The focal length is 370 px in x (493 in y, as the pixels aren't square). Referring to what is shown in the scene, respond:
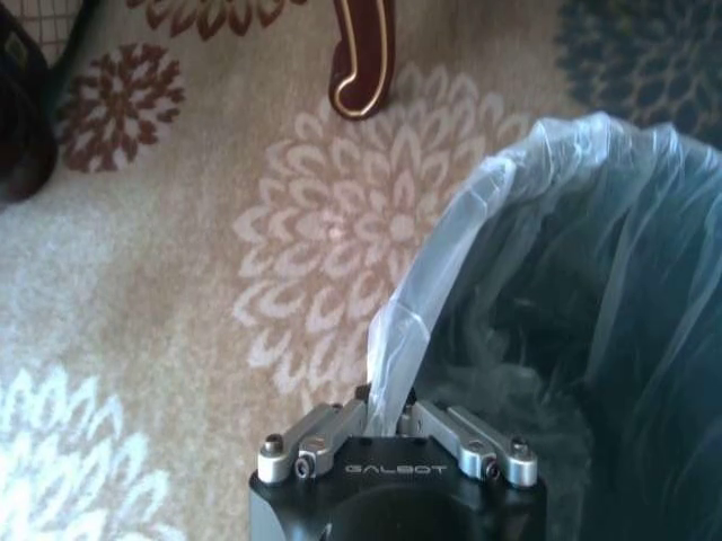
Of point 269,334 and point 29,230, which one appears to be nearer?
point 269,334

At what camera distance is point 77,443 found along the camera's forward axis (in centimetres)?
41.8

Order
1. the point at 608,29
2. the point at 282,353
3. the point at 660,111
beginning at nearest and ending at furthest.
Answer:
the point at 282,353 → the point at 660,111 → the point at 608,29

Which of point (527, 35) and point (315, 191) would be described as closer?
point (315, 191)

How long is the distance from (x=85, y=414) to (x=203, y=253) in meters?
0.20

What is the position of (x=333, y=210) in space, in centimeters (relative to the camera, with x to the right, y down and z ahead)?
(-4.6, -6.6, 49.8)

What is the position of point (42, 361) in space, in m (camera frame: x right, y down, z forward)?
(-0.410, 0.082, 0.456)

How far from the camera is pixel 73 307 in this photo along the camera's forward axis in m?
0.48

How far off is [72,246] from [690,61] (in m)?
0.90

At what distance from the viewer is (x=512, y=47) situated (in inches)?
22.14

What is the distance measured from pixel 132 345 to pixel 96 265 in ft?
0.39

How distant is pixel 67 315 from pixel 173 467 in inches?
9.05

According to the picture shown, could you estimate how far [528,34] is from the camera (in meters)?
0.57

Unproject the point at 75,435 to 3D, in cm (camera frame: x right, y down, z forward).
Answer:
(-34.0, 14.1, 42.1)

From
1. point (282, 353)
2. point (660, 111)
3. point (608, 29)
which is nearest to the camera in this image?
point (282, 353)

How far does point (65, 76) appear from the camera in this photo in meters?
0.64

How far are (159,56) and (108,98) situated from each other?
9.9 cm

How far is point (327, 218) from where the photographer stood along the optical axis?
1.621 feet

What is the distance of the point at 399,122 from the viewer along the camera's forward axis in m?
0.54

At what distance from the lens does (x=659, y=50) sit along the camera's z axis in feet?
1.75

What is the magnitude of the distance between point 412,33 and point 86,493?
640 millimetres

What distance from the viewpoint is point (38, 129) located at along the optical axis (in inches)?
21.46

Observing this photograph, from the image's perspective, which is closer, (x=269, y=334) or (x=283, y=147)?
(x=269, y=334)
